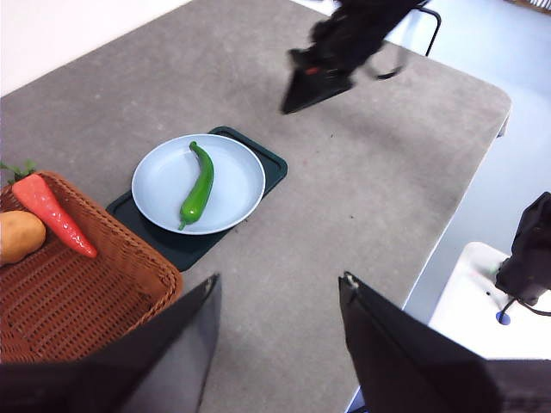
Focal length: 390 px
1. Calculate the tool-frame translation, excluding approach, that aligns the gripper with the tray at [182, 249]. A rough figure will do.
Left by 5in / down by 7in
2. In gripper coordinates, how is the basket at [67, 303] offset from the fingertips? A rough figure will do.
Left by 10in / down by 8in / forward by 12in
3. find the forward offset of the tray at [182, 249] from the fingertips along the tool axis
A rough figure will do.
15in
